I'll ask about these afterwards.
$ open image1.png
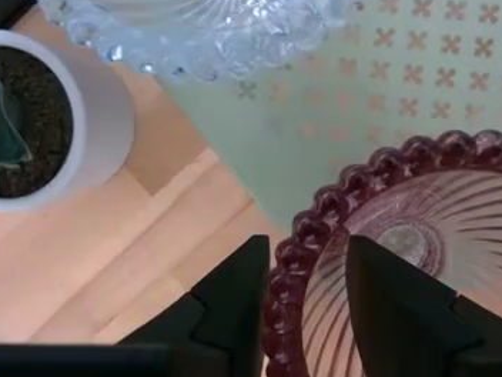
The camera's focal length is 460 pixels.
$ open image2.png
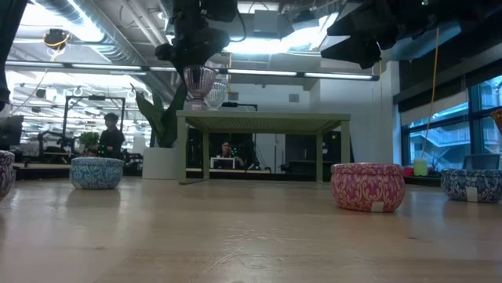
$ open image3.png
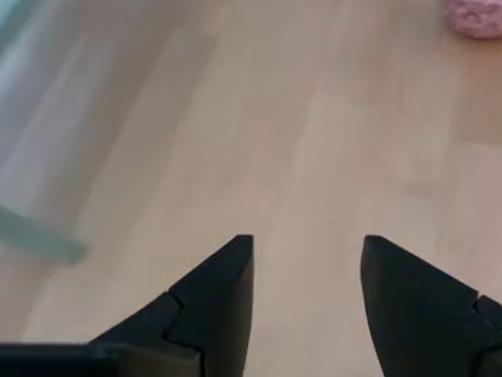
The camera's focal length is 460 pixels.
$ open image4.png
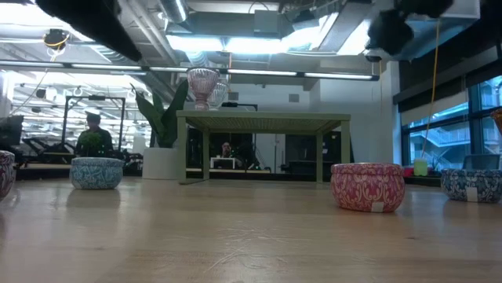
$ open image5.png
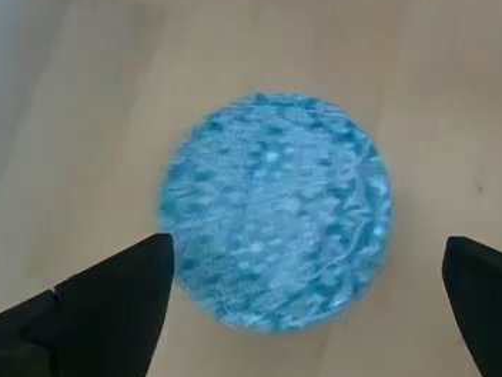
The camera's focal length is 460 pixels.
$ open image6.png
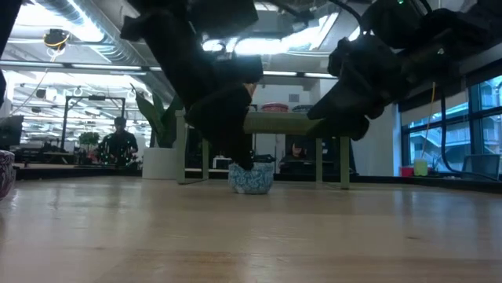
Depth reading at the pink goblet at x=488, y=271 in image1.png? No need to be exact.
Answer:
Approximately 12 centimeters
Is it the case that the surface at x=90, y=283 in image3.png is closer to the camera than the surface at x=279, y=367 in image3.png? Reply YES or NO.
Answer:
NO
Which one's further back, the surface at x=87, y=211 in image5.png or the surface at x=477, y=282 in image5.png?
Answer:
The surface at x=87, y=211 in image5.png
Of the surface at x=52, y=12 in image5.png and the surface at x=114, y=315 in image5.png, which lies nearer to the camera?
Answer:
The surface at x=114, y=315 in image5.png
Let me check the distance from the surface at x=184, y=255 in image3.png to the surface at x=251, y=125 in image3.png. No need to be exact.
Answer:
Approximately 10 centimeters
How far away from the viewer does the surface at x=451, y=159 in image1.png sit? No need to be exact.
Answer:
Approximately 10 centimeters
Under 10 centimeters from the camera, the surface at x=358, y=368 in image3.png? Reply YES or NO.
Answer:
NO
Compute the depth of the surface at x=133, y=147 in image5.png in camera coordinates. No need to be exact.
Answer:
Approximately 18 centimeters
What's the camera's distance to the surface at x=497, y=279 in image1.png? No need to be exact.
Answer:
Approximately 12 centimeters
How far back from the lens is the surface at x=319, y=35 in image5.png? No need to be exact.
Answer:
Approximately 17 centimeters
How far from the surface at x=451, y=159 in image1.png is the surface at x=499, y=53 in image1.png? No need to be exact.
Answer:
Approximately 8 centimeters
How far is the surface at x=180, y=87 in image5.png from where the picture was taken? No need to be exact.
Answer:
Approximately 18 centimeters
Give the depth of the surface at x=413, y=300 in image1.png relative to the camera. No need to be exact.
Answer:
Approximately 7 centimeters
